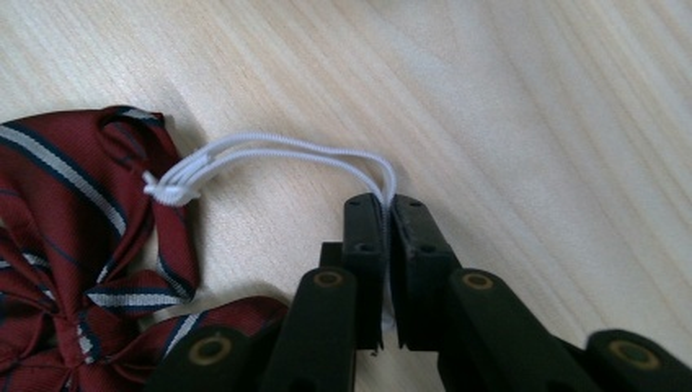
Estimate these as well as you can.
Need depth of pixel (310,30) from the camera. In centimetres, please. Close to 10.8cm.
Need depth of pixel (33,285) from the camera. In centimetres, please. Close to 10.4cm.
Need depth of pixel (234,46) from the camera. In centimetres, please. Close to 10.9cm.
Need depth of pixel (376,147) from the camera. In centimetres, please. Close to 11.0cm.
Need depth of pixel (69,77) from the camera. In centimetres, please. Close to 11.1cm.
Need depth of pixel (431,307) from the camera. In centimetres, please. Close to 7.3cm.
